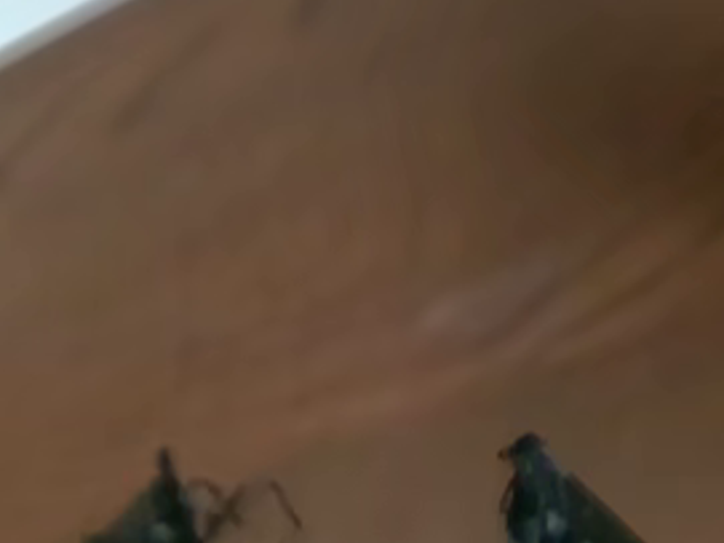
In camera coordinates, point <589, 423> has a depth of 392 millimeters.
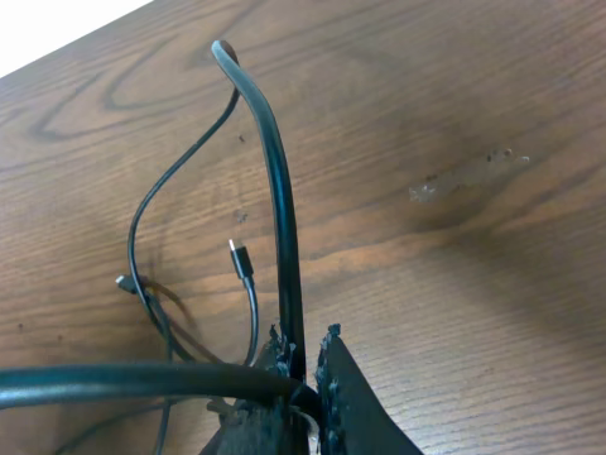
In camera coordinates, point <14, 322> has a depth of 367 millimeters.
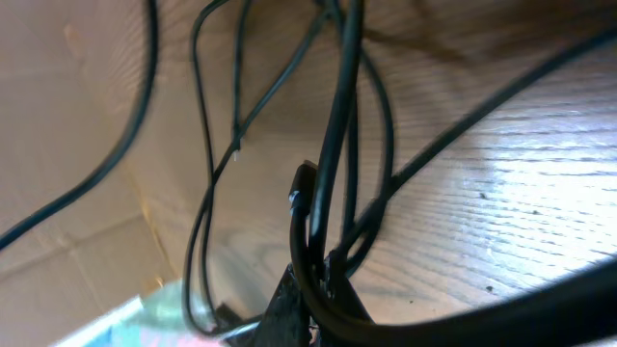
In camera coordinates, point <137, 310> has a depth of 824 millimeters.
